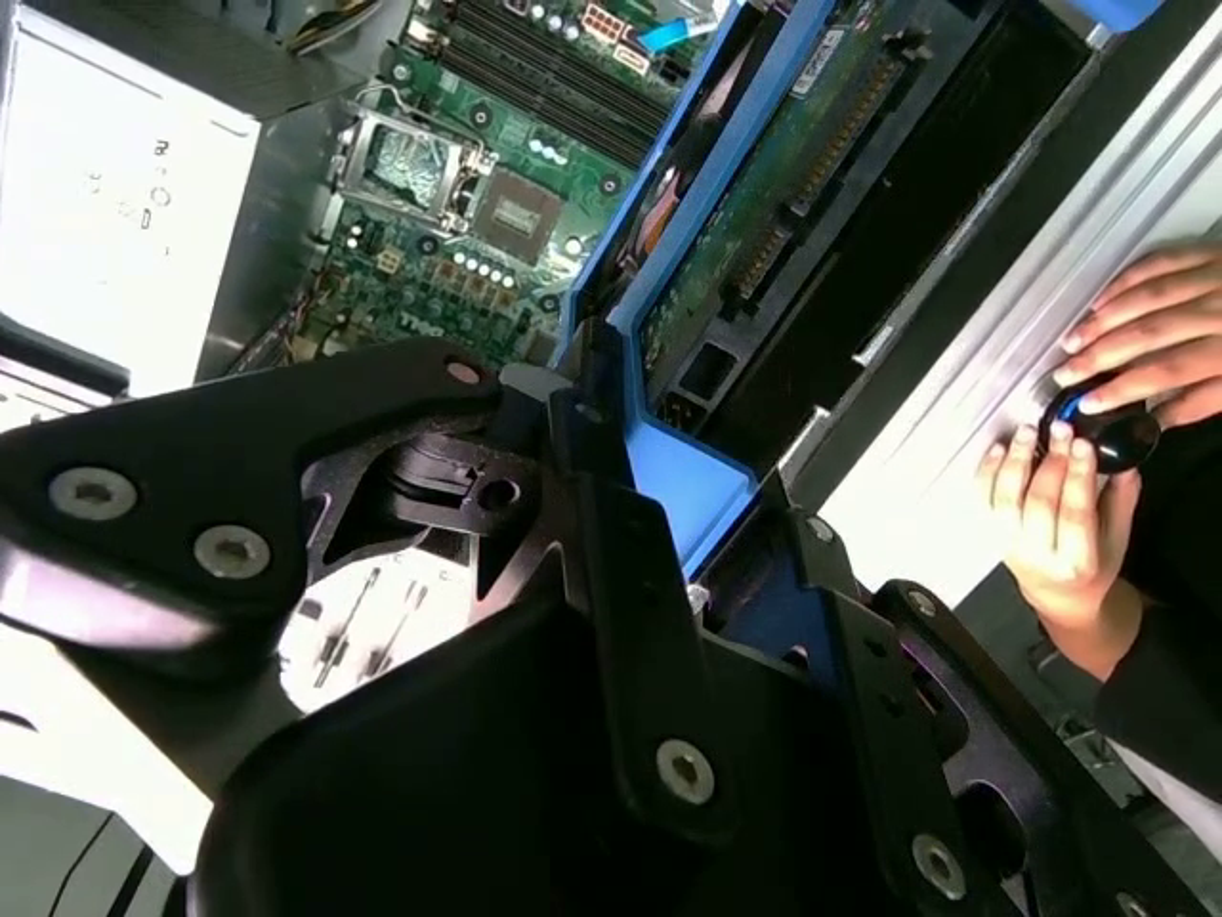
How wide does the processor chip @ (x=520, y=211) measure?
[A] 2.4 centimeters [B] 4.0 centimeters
B

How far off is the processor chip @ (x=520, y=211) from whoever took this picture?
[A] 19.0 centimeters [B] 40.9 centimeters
B

